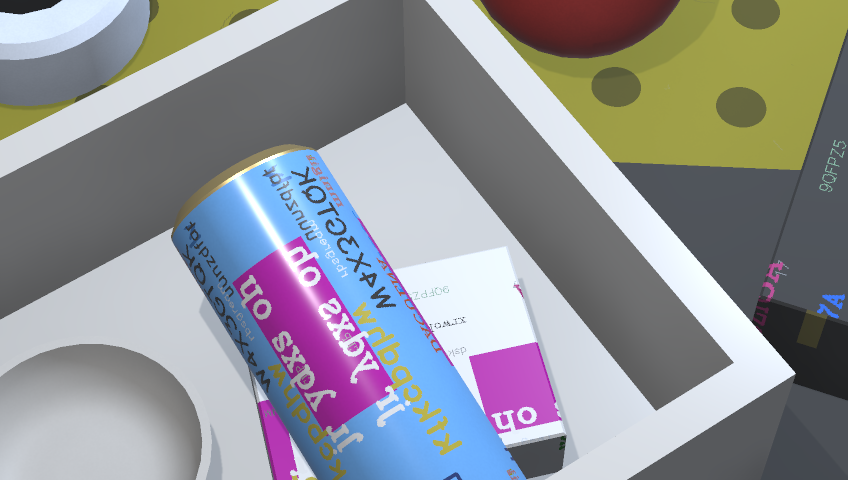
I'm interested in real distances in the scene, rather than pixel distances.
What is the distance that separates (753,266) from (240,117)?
18.2 centimetres

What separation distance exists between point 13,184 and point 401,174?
0.472ft

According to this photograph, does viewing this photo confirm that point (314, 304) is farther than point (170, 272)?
No

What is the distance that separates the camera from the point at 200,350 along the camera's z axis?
631mm

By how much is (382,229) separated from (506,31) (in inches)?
3.94

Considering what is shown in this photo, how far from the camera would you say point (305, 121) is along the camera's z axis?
65.6 cm

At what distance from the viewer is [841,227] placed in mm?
604

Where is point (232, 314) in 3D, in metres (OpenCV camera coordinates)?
(-0.057, 0.022, 0.569)

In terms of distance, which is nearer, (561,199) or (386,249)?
(561,199)

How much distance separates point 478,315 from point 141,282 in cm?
12.0

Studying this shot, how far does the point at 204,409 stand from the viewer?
0.60 meters

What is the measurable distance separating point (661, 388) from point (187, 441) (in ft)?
0.50

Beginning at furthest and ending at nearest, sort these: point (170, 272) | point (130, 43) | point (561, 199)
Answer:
1. point (130, 43)
2. point (170, 272)
3. point (561, 199)

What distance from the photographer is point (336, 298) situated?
0.56 meters

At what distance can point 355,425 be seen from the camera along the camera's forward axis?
55.0cm

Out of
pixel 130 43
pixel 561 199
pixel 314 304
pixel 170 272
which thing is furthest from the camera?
pixel 130 43

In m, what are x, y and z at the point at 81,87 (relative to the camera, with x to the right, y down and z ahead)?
(-0.123, -0.055, 0.684)

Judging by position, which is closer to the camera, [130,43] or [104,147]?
[104,147]

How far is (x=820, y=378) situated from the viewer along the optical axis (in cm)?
61.7

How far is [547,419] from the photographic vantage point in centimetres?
58.6

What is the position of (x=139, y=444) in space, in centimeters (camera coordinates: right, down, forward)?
(-9.1, 6.6, 60.8)

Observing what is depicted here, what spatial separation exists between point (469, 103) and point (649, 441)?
14.8 centimetres

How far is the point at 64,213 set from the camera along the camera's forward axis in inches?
24.20
